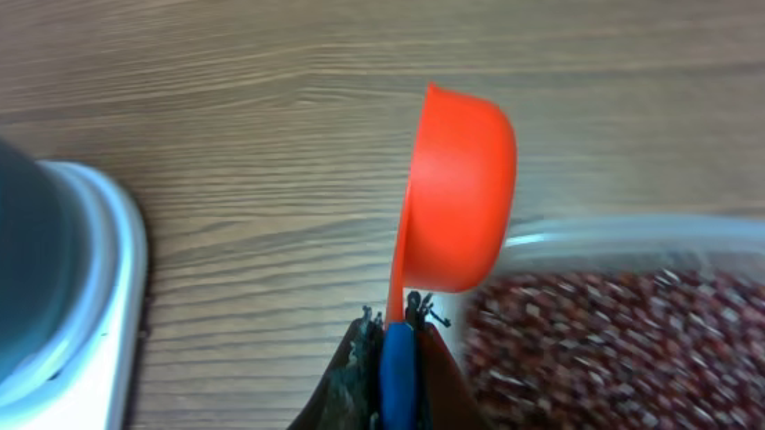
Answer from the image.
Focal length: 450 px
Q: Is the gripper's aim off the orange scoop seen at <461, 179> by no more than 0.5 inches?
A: No.
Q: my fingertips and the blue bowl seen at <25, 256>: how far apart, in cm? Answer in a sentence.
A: The Euclidean distance from the gripper fingertips to the blue bowl seen at <25, 256> is 20.8 centimeters.
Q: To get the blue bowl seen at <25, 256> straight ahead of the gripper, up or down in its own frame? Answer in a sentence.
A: In the tool frame, the vertical direction toward the blue bowl seen at <25, 256> is down.
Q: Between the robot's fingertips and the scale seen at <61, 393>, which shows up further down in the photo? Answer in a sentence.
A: In the photo, the scale seen at <61, 393> appears further down.
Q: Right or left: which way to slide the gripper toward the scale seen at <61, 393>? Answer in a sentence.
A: With respect to the fingers, the scale seen at <61, 393> is located on the left.
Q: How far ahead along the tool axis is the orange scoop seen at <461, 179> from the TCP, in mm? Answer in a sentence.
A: Looking down the gripper's axis, the fingertips are behind the orange scoop seen at <461, 179> by 28 millimeters.
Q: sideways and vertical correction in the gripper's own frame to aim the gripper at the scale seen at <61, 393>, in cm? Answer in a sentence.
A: In the gripper frame, pointing the fingers straight at the scale seen at <61, 393> calls for a shift of 19.1 centimeters to the left and 13.9 centimeters down.
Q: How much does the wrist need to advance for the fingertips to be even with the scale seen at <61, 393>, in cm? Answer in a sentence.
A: The scale seen at <61, 393> lies ahead of the gripper tips, along the gripper axis, by 10.1 centimeters.
